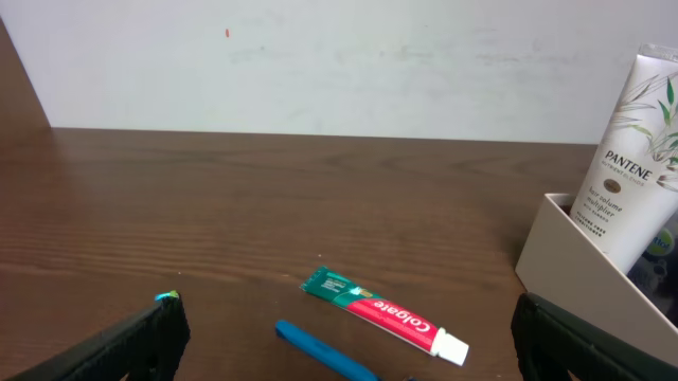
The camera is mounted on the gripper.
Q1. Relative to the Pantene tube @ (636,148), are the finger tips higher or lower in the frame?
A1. lower

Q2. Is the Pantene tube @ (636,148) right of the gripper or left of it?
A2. right

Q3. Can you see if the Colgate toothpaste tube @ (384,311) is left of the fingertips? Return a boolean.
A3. false

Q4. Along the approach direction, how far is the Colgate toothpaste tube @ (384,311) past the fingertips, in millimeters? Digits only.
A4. 135

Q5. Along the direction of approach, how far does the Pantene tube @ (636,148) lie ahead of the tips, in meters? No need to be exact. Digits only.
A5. 0.14

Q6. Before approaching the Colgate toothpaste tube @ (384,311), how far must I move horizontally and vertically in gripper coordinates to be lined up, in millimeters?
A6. right: 34; down: 137

